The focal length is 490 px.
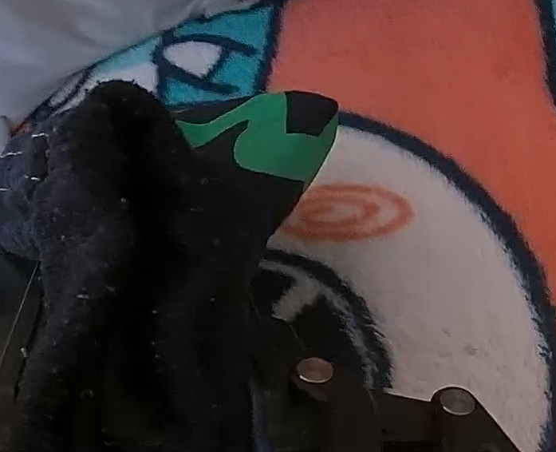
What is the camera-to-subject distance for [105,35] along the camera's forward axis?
0.248m

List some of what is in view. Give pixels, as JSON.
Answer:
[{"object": "pants", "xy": [124, 235]}]

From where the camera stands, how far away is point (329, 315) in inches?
6.36

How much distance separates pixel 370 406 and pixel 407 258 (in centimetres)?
8.8

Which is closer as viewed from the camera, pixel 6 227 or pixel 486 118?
pixel 6 227

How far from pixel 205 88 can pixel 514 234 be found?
156 mm

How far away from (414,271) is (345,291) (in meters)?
0.024

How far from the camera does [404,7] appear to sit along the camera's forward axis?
0.691 feet

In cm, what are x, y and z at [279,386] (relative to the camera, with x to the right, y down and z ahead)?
(0.2, 2.9, 8.7)

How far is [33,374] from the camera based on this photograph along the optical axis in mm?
72

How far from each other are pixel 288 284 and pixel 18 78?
19.8cm

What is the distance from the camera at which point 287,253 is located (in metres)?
0.177

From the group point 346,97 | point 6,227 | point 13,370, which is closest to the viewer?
point 13,370

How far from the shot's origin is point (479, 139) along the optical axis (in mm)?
171

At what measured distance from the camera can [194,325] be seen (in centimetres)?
8.8

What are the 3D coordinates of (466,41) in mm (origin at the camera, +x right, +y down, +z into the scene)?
(85, -73, 190)

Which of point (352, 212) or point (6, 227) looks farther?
point (352, 212)

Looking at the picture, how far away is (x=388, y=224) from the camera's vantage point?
170 millimetres
